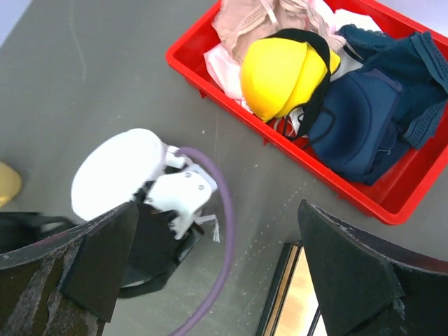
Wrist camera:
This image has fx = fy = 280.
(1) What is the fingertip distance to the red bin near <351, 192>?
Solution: approximately 27.4 centimeters
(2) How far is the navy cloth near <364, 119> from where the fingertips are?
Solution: approximately 31.0 centimeters
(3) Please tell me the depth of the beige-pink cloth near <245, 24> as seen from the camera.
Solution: approximately 46.2 centimeters
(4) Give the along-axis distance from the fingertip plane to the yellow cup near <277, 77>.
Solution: approximately 28.9 centimeters
